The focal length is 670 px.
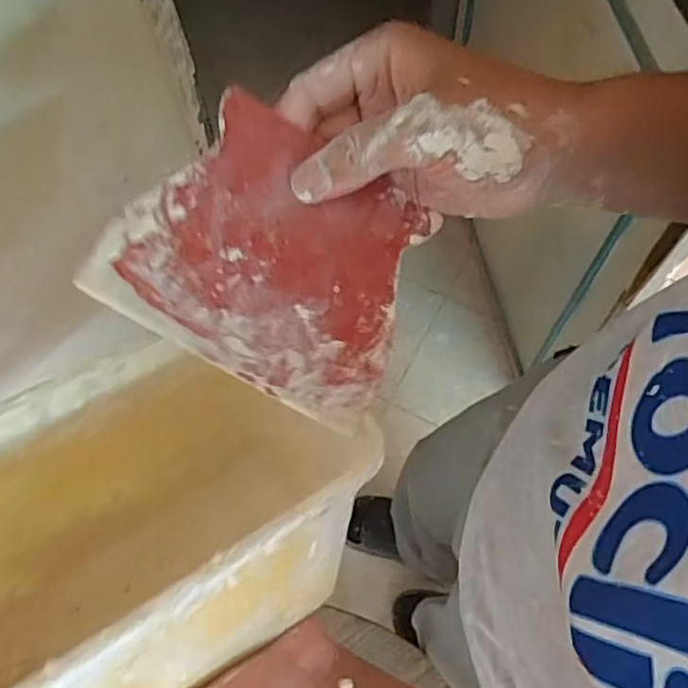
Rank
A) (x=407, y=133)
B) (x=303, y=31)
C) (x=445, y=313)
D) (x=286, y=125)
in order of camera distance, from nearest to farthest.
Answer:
(x=407, y=133)
(x=286, y=125)
(x=303, y=31)
(x=445, y=313)

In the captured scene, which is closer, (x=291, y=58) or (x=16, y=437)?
(x=16, y=437)

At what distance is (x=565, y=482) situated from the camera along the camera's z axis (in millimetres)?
338

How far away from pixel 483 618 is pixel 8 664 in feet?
1.014

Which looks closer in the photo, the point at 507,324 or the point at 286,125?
the point at 286,125

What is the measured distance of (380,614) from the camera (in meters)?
1.349

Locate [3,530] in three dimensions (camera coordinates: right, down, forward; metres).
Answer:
(-0.153, 0.084, 0.306)

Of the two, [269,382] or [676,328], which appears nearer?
[269,382]

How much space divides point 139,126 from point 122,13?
10.1cm

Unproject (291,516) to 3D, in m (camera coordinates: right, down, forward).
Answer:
(-0.019, 0.062, 0.240)

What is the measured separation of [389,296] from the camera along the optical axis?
28.6 centimetres

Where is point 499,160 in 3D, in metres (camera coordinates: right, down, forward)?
(0.062, -0.073, 0.265)

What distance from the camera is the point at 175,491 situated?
358 mm

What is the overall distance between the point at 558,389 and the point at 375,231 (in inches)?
7.20

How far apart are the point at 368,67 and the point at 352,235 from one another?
0.230 feet

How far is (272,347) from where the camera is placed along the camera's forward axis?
0.897 ft

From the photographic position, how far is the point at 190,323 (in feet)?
0.891

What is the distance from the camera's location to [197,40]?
1.444 m

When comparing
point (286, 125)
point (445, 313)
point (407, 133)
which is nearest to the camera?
point (407, 133)

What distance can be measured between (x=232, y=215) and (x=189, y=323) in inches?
1.97

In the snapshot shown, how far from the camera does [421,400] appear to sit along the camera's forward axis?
5.079 ft

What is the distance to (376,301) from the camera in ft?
0.931

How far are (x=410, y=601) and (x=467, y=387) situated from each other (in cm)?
49.8
